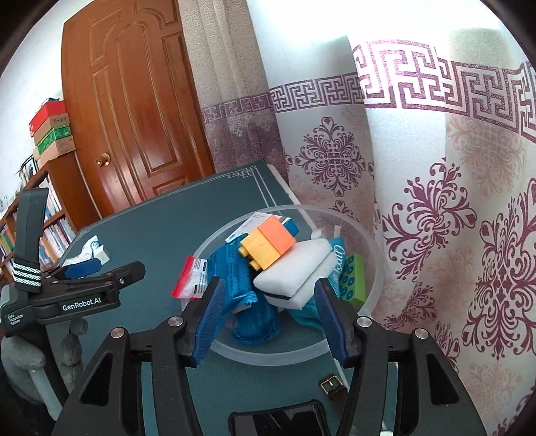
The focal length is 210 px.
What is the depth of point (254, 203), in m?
0.413
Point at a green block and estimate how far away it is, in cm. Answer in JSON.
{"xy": [352, 276], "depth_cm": 18.7}
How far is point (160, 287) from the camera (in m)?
0.268
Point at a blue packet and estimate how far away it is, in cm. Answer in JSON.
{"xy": [308, 317], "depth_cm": 17.3}
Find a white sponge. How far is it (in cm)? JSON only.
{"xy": [291, 270], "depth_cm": 15.1}
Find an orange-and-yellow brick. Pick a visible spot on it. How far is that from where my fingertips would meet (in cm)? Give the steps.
Where the fingertips would meet: at (270, 284), depth ≈ 12.9 cm
Orange-and-yellow brick: at (270, 239), depth ≈ 17.5 cm
Ahead = object depth − fingertip depth = 17.5 − 12.9 = 4.6 cm
Right of the fingertips ≈ 0.1 cm
Down from the fingertips ≈ -2.6 cm
Total distance = √(ahead² + right² + down²) = √(4.6² + 0.1² + (-2.6)²) = 5.3 cm
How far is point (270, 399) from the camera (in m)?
0.130
